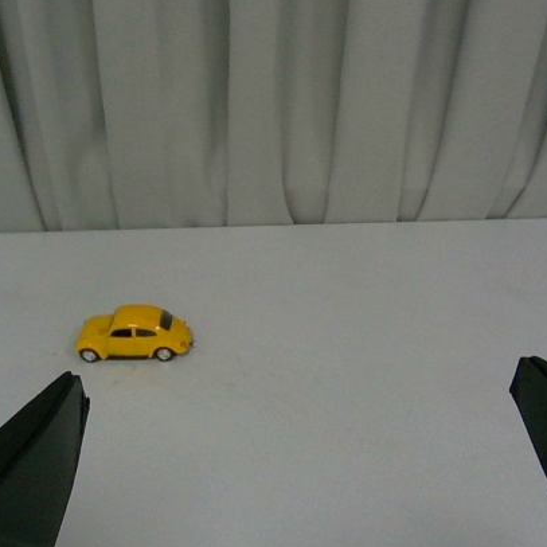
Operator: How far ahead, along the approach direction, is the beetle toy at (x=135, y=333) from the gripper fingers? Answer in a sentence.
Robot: Looking down the gripper's axis, the fingertips are behind the beetle toy at (x=135, y=333) by 11.2 in.
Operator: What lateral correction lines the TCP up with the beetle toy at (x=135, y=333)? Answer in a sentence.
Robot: The horizontal offset in the image from the tool tip to the beetle toy at (x=135, y=333) is 3.6 in left.
